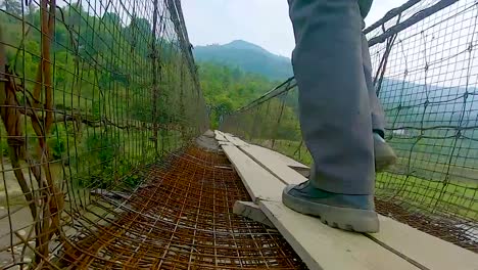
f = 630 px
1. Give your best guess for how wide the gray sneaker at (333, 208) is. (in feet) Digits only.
0.3
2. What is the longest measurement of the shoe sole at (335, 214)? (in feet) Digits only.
0.9
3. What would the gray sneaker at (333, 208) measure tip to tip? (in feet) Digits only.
0.9
